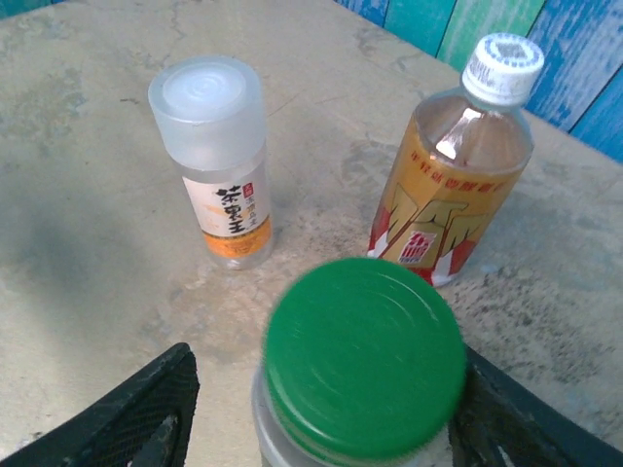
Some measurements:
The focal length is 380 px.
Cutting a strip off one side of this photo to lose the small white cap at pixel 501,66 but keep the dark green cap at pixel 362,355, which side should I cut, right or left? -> right
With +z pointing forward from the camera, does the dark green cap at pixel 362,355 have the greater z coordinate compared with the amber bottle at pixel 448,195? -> no
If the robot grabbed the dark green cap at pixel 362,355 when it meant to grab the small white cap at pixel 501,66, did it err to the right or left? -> left
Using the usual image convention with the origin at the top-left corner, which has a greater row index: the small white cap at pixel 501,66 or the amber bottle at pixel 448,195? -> the amber bottle
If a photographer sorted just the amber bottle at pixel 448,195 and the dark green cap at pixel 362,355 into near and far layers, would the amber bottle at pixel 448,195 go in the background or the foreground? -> the background
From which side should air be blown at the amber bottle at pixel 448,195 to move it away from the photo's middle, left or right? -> left
